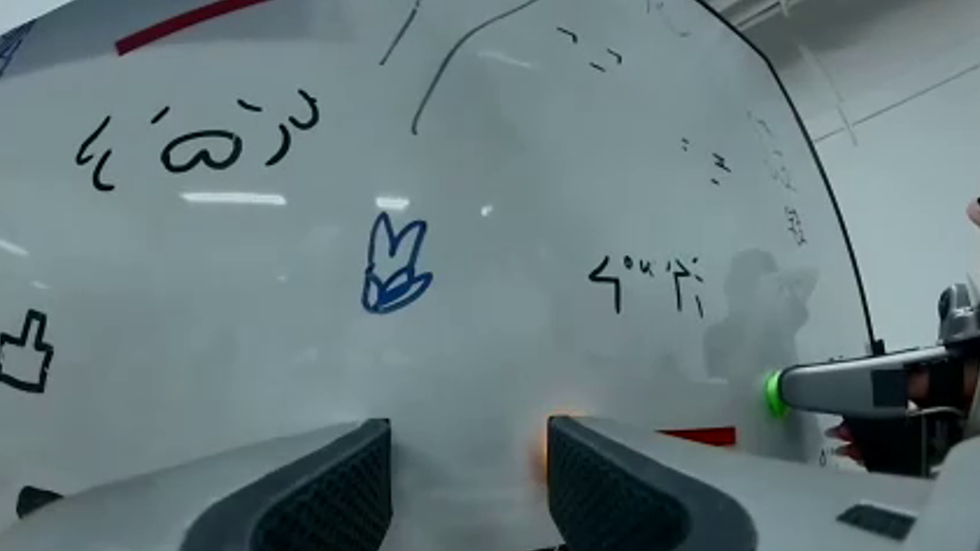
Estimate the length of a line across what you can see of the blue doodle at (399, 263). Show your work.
Real size ≈ 3.2 cm
Opposite edges: (393, 311), (405, 226)
Apparent size = √((405 - 393)² + (311 - 226)²) = 86 px
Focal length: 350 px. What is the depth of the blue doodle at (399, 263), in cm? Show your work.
Depth = focal length · real size / apparent size = 350 · 3.2 / 86 = 13.0 cm
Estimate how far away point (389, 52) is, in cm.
15.5
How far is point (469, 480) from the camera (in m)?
0.11
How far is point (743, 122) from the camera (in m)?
0.32
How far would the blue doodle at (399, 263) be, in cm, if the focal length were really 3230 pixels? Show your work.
Depth = focal length · real size / apparent size = 3230 · 3.2 / 86 = 120.2 cm
